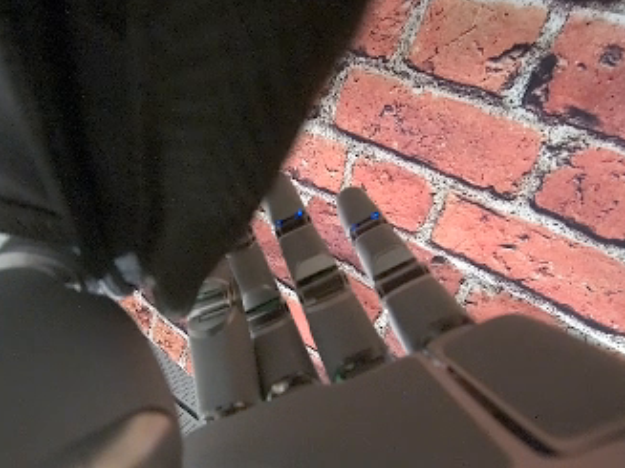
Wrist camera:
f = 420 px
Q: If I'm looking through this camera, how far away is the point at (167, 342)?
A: 75.1cm
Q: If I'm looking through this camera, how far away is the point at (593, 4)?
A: 34.9cm
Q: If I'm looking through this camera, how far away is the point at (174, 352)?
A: 74.7cm
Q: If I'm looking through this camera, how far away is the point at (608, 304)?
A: 40.3cm
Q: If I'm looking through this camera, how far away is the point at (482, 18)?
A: 38.0cm
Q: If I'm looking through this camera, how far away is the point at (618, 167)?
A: 36.9cm
